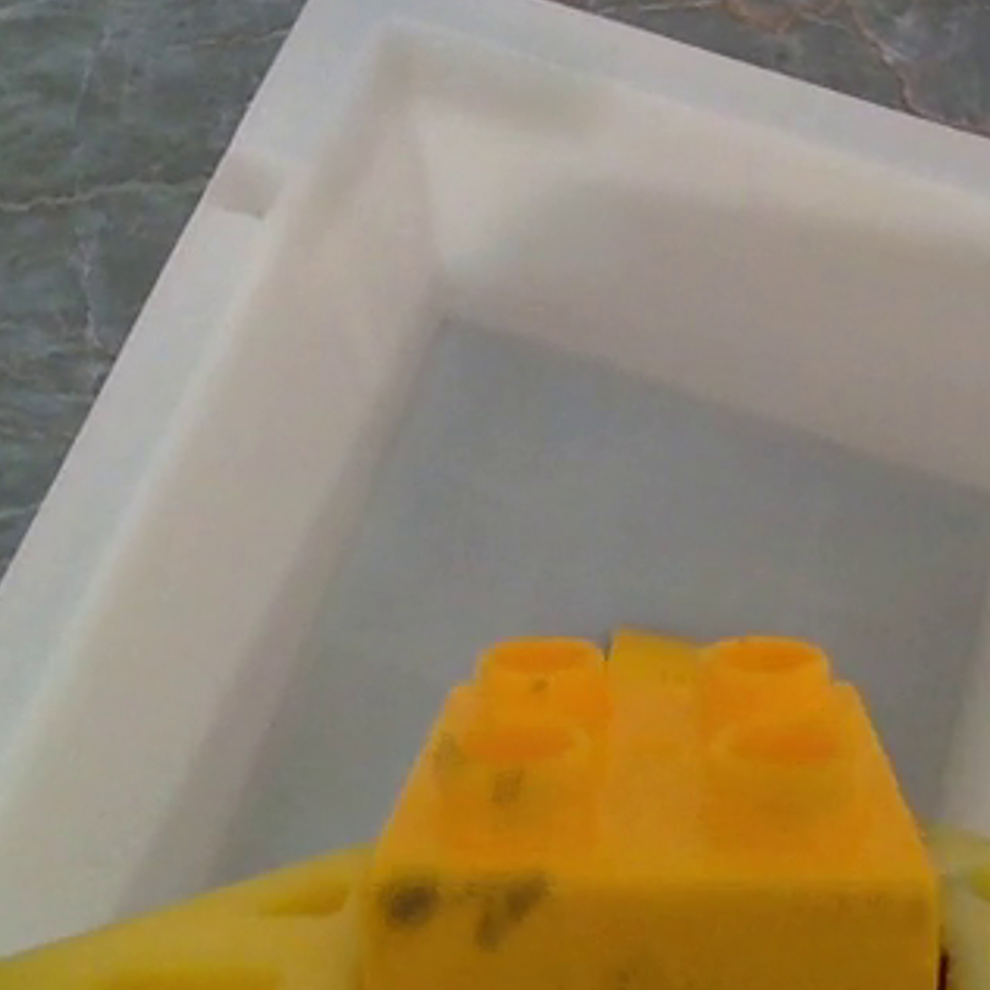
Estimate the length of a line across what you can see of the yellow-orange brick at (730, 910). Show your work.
Real size ≈ 3.2 cm
Edges: (364, 910), (941, 910)
Size in pixels = 941 - 364 = 577 px
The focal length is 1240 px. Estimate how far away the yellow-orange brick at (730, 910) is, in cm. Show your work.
Distance from the camera = focal length * real size / size in pixels = 1240 * 3.2 / 577 = 6.9 cm
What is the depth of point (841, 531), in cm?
20.0
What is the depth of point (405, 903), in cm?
6.8
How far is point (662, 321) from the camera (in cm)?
18.3
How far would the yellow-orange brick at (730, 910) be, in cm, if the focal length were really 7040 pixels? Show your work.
Distance from the camera = focal length * real size / size in pixels = 7040 * 3.2 / 577 = 39.0 cm
